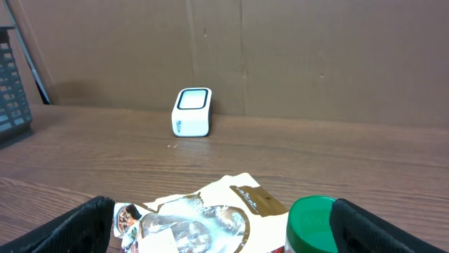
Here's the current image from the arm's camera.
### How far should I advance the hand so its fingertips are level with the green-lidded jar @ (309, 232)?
7.1 centimeters

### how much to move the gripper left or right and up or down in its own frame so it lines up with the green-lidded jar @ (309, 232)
Right: 7.6 centimeters, then down: 9.7 centimeters

